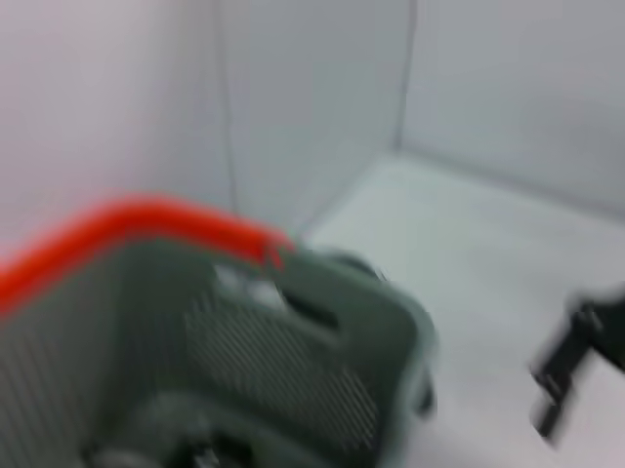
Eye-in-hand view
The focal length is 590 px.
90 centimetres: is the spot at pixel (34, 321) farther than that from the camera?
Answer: No
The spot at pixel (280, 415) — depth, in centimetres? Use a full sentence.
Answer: The range from the camera to the spot at pixel (280, 415) is 48.7 centimetres.
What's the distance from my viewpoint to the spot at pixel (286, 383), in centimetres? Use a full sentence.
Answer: Relative to the camera, the spot at pixel (286, 383) sits at a depth of 46.9 centimetres.
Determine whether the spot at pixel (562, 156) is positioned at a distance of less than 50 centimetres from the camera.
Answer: No
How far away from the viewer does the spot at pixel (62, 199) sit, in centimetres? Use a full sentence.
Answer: The estimated depth of the spot at pixel (62, 199) from the camera is 41.1 centimetres.
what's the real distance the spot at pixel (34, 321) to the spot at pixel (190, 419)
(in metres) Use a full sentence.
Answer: The Euclidean distance from the spot at pixel (34, 321) to the spot at pixel (190, 419) measures 0.151 metres.
